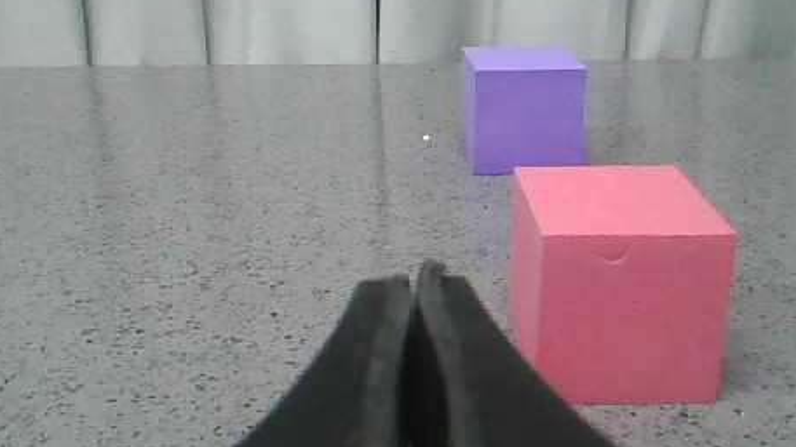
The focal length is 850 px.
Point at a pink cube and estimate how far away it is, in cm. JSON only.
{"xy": [620, 249], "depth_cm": 25.9}
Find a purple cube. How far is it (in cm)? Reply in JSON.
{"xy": [523, 93], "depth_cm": 45.7}
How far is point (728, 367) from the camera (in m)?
0.295
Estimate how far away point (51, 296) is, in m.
0.348
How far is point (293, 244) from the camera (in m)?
0.392
